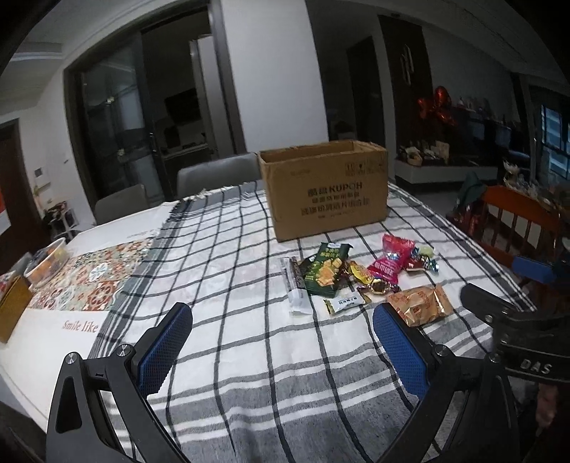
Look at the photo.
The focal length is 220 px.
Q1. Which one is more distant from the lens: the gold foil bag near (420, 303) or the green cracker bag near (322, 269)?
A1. The green cracker bag sits farther back.

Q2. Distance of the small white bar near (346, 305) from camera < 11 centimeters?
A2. No.

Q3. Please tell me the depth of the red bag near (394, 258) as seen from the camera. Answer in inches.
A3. About 11.1 inches.

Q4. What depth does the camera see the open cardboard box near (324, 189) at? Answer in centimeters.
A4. The depth is 36.7 centimeters.

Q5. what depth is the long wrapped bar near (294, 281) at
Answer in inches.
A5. The long wrapped bar near (294, 281) sits about 11.6 inches away.

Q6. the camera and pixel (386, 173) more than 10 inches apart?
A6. Yes.

